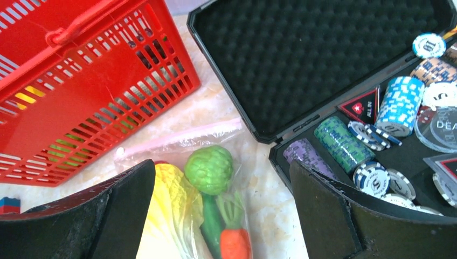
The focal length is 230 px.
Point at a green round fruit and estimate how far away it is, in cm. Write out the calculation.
Pixel: (208, 168)
Edge pixels: (201, 191), (217, 145)
Span in pixels = sqrt((217 - 201)^2 + (191 - 145)^2) = 49 px
Actual span: about 6.7 cm
Distance = focal length * actual span / span in pixels = 230 * 6.7 / 49 = 31.4 cm
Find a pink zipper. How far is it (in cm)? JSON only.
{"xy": [232, 125], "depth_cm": 41.1}
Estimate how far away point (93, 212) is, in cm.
7.8
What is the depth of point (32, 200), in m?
0.497
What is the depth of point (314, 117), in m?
0.331
